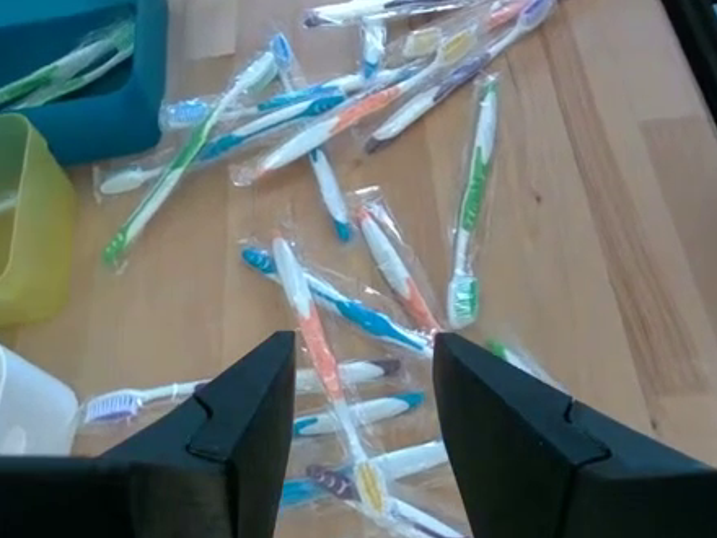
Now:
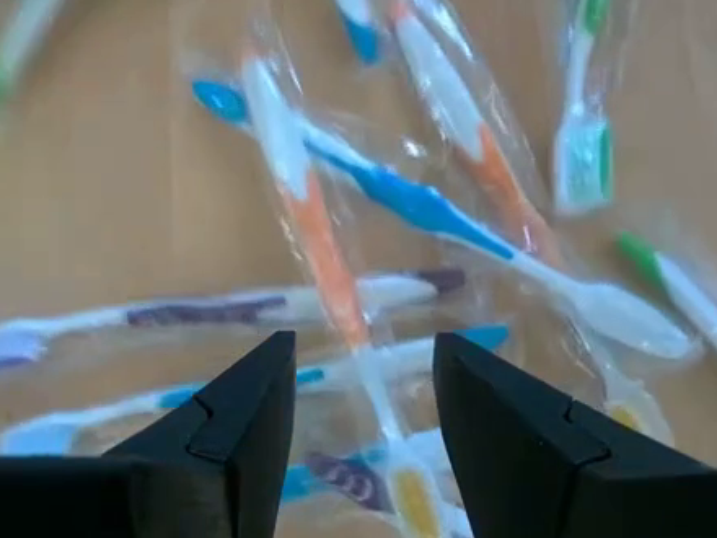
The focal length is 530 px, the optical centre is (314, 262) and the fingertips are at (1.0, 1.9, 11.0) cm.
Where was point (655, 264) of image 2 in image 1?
[505, 356]
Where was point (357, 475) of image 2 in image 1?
[337, 479]
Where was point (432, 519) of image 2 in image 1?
[382, 502]
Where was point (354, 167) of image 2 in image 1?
[337, 300]
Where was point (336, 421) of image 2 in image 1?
[326, 450]
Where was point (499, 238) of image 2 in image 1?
[416, 339]
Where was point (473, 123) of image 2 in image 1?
[403, 277]
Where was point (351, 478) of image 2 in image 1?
[333, 480]
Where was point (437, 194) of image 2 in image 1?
[383, 316]
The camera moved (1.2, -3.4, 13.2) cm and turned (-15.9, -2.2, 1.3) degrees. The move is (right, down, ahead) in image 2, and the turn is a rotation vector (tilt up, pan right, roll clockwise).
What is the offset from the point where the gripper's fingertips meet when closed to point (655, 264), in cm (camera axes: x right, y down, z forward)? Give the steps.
In image 1: (505, 356)
Lens distortion: small
With the camera's turn undone = (505, 356) rotated by (15.9, 2.2, -1.3) degrees = (527, 203)
Parallax in x = 527 − 655 = -128 px
Pixels from centre = 527 − 314 = 213 px
Depth = (focal length × move right − pixels from centre × move ahead) ÷ parallax = (530 × 1.2 − 213 × 13.2) ÷ (-128) = (636 − 2811.6) ÷ (-128) = -2175.6 ÷ (-128) = 17.0 cm
Right of the camera ≈ 11.1 cm
Down from the camera ≈ 0.1 cm
Offset = (right, down, depth) − fingertips = (11.1, 0.1, 17.0) − (1.0, 1.9, 11.0) = (10.1, -1.8, 6.0) cm
Would the fingertips close on that exact spot? no
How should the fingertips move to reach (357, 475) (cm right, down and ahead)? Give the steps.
In image 1: (337, 479)
Lens distortion: small
With the camera's turn undone = (337, 479) rotated by (15.9, 2.2, -1.3) degrees = (358, 321)
Parallax in y = 321 − 475 = -154 px
Pixels from centre = 321 − 262 = 59 px
Depth = (focal length × move down − pixels from centre × move ahead) ÷ parallax = (530 × (-3.4) − 59 × 13.2) ÷ (-154) = (-1802 − 778.8) ÷ (-154) = -2580.8 ÷ (-154) = 16.8 cm
Right of the camera = (x − centre x) × depth ÷ focal length = (357 − 314) × 16.8 ÷ 530 = 1.4 cm
Down from the camera = (y − centre y) × depth ÷ focal length = (475 − 262) × 16.8 ÷ 530 = 6.8 cm
Offset = (right, down, depth) − fingertips = (1.4, 6.8, 16.8) − (1.0, 1.9, 11.0) = (0.4, 4.9, 5.8) cm
Would the fingertips close on that exact spot? no
